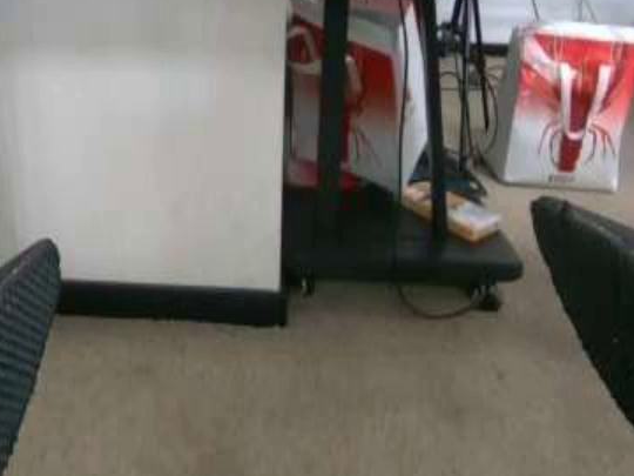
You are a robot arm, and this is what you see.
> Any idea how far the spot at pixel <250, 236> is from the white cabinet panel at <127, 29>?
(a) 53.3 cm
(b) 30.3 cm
(b) 30.3 cm
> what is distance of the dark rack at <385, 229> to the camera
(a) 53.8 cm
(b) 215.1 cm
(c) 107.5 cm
(c) 107.5 cm
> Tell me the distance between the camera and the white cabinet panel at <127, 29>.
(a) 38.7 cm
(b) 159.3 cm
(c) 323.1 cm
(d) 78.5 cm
(d) 78.5 cm
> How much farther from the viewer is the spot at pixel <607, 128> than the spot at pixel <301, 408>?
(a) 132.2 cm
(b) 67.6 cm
(b) 67.6 cm
